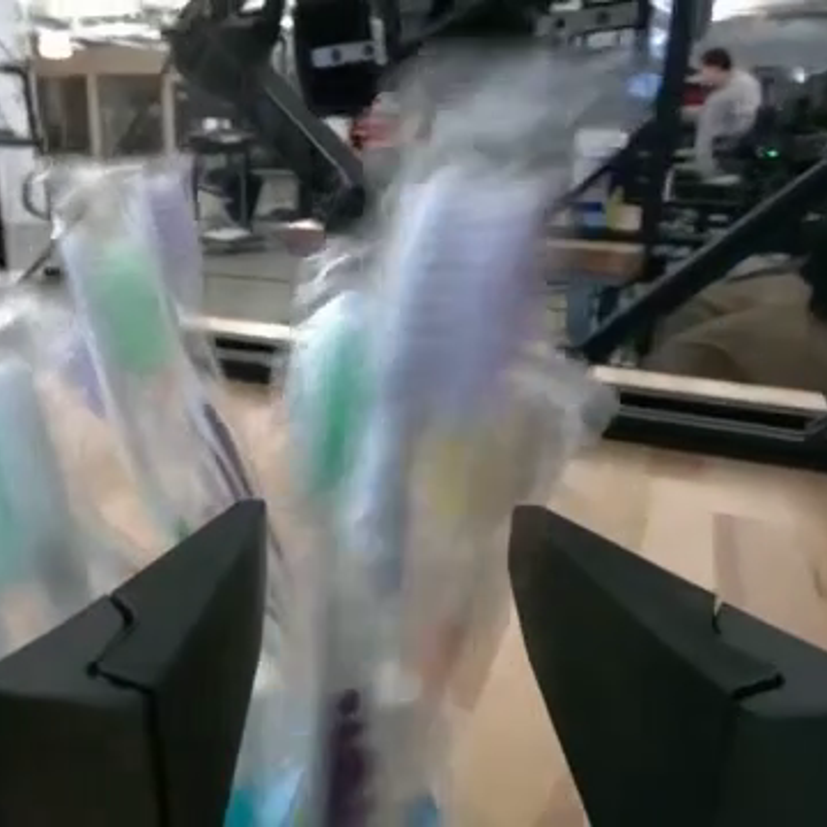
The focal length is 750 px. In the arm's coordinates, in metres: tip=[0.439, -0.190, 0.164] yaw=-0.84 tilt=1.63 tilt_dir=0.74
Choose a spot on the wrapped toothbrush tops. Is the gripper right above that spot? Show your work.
Wrapped toothbrush tops: at (382, 529)
Going straight down, the gripper lands at: (370, 725)
Gap right in the image ≈ -0.002 m
Gap up in the image ≈ 0.011 m
Image right, in the arm's axes = (cos(yaw), sin(yaw)) = (cos(-0.84), sin(-0.84)) = (0.667, -0.745)
Image up, in the arm's axes = (-sin(yaw), cos(yaw)) = (0.745, 0.667)
Move = gap right × image right + gap up × image up = -0.002 × (0.667, -0.745) + 0.011 × (0.745, 0.667) = (0.007, 0.009) m
Goal = tip + move = (0.439, -0.190) + (0.007, 0.009) = (0.446, -0.181) m
Length of the move = √(0.007² + 0.009²) = 0.011 m
Lined up (within 0.02 m)? 0.011 < 0.02, so yes
